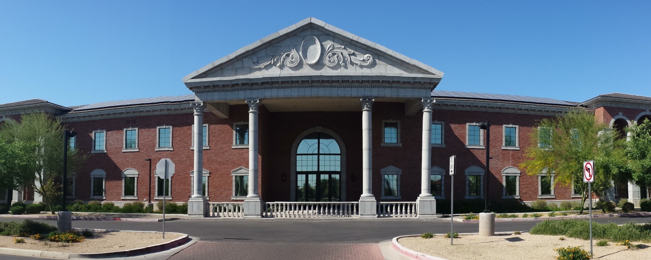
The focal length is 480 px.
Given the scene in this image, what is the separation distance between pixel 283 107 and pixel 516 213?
16.1m

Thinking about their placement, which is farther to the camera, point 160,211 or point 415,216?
point 160,211

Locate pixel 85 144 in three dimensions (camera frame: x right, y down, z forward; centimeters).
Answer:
(-1833, 109, 3697)

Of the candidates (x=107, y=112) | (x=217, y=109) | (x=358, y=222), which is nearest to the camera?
(x=358, y=222)

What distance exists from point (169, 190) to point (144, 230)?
49.8 feet

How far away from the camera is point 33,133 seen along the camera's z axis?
33031 millimetres

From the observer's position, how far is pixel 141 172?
35.6 meters

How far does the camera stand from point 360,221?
25.5 metres

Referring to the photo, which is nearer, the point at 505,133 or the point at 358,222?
the point at 358,222

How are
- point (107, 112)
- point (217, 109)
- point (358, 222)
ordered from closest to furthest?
point (358, 222) → point (217, 109) → point (107, 112)

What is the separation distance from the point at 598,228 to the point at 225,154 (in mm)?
24222

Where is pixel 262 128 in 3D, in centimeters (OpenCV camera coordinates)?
(-410, -11, 3145)

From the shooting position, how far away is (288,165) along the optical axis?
34000 mm

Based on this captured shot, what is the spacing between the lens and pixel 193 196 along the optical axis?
1073 inches

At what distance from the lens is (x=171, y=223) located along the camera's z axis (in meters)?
24.2

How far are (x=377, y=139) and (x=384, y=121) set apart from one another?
1.34 meters

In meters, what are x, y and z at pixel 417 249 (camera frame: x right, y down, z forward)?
(2.67, 3.48, 14.04)

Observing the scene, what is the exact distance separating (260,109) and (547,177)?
1976 centimetres

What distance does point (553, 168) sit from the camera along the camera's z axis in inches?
1228

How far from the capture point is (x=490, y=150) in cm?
3434

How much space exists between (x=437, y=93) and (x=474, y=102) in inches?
187

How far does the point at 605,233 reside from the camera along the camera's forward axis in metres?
15.4

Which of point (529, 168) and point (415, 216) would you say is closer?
point (415, 216)
